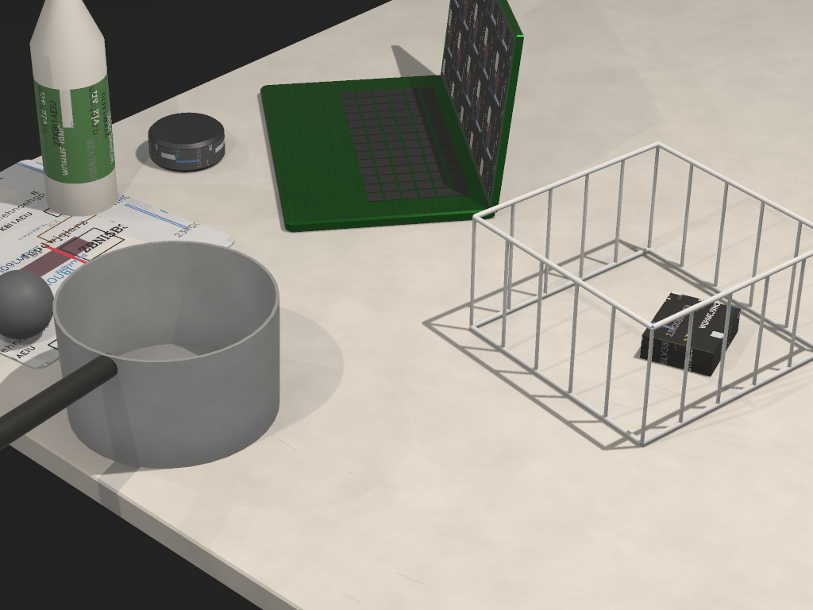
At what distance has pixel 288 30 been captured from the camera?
13.416 ft

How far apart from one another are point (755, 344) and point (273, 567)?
55.5cm

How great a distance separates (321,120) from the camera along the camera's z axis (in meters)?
2.210

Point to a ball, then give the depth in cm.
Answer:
(24, 304), 180.1 cm

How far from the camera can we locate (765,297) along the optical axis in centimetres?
172.6

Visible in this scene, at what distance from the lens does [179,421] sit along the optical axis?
164.9cm

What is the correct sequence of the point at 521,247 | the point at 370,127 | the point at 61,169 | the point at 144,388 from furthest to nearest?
the point at 370,127 → the point at 61,169 → the point at 521,247 → the point at 144,388

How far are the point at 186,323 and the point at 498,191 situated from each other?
39.4 centimetres

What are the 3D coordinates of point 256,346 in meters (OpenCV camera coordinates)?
(-0.130, 0.036, 1.657)

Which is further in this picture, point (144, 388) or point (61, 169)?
point (61, 169)

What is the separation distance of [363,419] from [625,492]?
0.823 feet

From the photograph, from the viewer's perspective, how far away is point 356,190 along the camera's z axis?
207.2 centimetres

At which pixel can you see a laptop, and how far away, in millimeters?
[401,133], 2181 millimeters

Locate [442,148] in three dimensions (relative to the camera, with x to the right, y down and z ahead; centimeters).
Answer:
(4.1, -17.6, 215.2)

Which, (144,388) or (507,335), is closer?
(144,388)

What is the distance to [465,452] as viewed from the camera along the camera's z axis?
169.9 centimetres

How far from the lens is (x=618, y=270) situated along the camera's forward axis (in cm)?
195.9

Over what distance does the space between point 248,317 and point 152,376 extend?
0.616 feet

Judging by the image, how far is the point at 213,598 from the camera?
256.6cm
